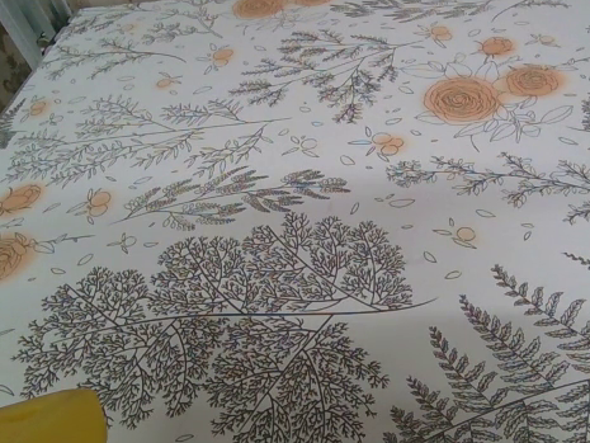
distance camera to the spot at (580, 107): 9 inches
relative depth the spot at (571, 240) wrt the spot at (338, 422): 1 inch
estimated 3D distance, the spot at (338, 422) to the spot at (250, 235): 4 inches
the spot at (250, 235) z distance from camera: 9 inches
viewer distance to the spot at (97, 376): 7 inches
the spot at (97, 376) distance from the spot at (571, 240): 8 inches
